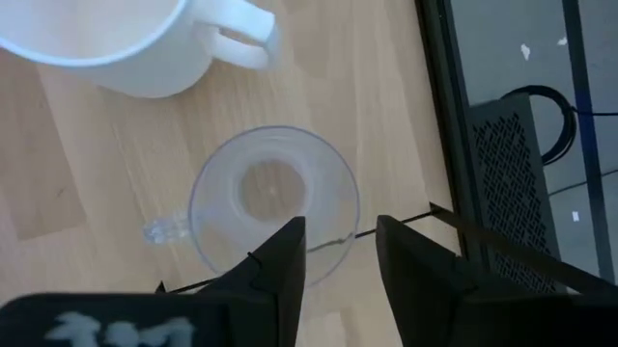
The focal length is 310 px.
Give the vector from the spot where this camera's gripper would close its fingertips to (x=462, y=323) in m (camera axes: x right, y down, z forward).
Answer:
(0.017, 0.008, -0.053)

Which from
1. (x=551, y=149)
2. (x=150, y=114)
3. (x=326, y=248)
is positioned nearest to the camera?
(x=150, y=114)

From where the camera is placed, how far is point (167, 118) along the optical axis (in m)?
0.199

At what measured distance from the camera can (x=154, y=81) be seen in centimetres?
14.9

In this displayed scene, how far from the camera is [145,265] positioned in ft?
0.810

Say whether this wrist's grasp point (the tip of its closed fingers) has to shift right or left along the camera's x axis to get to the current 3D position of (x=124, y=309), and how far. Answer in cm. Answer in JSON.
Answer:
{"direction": "left", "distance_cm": 3.2}

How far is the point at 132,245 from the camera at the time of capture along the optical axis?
0.244 metres

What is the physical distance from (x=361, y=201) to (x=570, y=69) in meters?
1.453

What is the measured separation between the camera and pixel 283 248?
78 mm

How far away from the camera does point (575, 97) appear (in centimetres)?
121.7

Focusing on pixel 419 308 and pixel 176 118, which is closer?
pixel 419 308

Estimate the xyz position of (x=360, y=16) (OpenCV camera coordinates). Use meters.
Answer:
(0.035, -0.109, 0.213)

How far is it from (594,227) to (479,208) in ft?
4.753

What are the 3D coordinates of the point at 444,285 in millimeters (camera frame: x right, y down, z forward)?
(27, 22, 61)

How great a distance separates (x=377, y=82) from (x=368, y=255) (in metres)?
0.130

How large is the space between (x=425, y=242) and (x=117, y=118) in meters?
0.196

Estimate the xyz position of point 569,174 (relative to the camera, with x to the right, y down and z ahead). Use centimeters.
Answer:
(103.6, 0.1, 123.3)

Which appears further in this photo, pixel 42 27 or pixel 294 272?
pixel 42 27

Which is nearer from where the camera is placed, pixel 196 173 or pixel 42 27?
pixel 42 27

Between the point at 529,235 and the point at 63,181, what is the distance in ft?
2.388

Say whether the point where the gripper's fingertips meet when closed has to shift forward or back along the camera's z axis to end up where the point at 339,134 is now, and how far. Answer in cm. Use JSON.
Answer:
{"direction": "forward", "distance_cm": 10.8}

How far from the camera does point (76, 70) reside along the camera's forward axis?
11.2 centimetres

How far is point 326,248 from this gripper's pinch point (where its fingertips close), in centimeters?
12.3

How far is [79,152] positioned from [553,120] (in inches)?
45.84

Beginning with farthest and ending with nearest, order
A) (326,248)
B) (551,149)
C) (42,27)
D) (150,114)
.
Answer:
(551,149) > (326,248) > (150,114) > (42,27)

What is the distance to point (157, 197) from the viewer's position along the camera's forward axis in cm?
20.2

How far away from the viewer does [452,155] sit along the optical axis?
0.260 m
